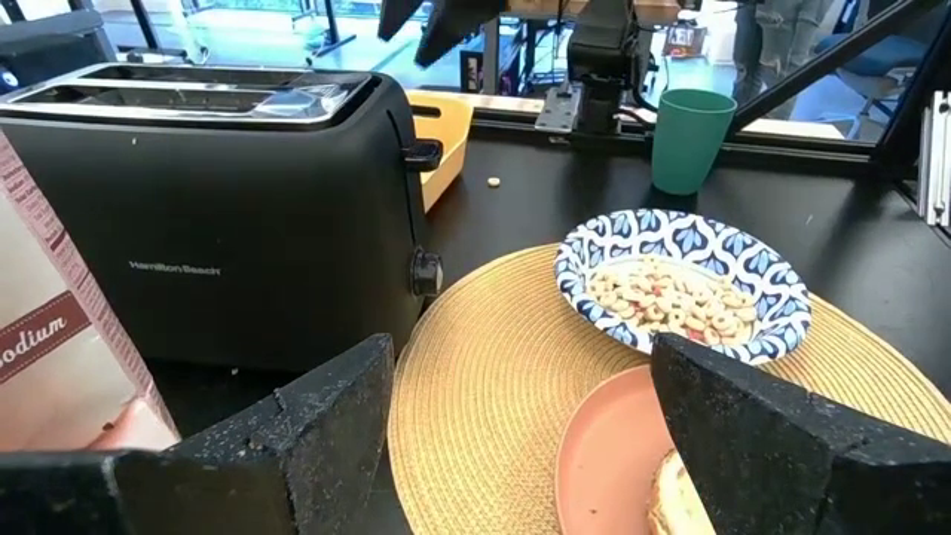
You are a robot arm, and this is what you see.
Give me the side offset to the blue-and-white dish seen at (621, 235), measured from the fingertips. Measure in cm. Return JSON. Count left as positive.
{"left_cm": -11.5}
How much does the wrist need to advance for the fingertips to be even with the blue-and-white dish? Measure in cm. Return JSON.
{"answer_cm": 32.0}
